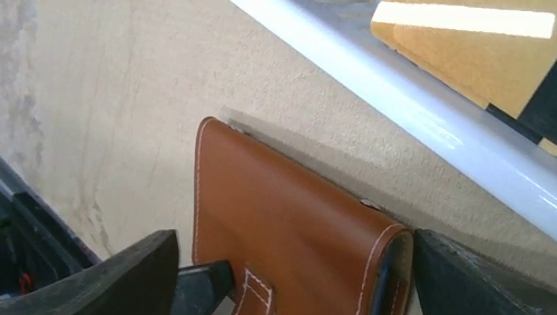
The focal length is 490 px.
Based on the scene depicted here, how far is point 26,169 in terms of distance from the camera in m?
0.427

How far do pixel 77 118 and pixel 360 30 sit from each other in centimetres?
26.4

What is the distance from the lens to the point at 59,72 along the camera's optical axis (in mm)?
342

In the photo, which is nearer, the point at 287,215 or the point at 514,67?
the point at 514,67

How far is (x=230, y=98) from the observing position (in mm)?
210

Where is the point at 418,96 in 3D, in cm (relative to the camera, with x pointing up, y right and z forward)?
(1.3, 2.9, 10.0)

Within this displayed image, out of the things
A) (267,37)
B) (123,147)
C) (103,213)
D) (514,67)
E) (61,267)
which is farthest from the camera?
(61,267)

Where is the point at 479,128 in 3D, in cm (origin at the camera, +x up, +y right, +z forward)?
(0.6, 3.9, 9.2)

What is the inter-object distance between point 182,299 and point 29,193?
0.314 m

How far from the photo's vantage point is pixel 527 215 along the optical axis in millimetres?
86

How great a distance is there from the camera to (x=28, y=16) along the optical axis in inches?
14.63

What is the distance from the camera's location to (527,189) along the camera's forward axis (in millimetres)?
85

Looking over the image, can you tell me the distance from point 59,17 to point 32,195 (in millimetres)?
175

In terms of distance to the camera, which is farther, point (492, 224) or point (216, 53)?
point (216, 53)

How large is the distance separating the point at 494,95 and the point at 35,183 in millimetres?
407

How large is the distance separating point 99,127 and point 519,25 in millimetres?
269

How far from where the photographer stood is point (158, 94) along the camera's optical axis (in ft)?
0.824

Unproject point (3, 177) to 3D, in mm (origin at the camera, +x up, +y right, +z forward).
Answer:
(-19, -262, 472)

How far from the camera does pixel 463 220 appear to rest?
0.457ft

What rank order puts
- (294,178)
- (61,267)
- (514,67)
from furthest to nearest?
(61,267), (294,178), (514,67)

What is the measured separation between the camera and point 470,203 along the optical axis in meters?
0.137

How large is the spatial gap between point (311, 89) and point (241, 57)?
0.134ft

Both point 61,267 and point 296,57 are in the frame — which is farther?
point 61,267
